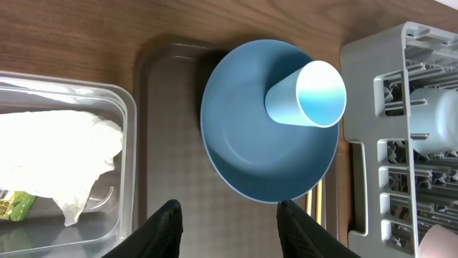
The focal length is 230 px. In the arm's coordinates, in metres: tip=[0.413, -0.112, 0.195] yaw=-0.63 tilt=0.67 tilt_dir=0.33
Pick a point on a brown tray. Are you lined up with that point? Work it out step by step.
Brown tray: at (230, 222)
Where the gripper would land if lowered straight down: (160, 169)
Gap right in the image ≈ 0.092 m
Gap up in the image ≈ -0.073 m
Image right, in the arm's axes = (cos(yaw), sin(yaw)) = (cos(-0.63), sin(-0.63)) = (0.808, -0.589)
Image up, in the arm's axes = (-sin(yaw), cos(yaw)) = (0.589, 0.808)
Move = gap right · image right + gap up · image up = 0.092 · (0.808, -0.589) + (-0.073) · (0.589, 0.808) = (0.031, -0.113) m
Goal = tip + move = (0.413, -0.112) + (0.031, -0.113) = (0.444, -0.225) m
Distance to move = √(0.031² + (-0.113)²) = 0.117 m
Lined up (within 0.02 m)? 0.117 ≥ 0.02, so no
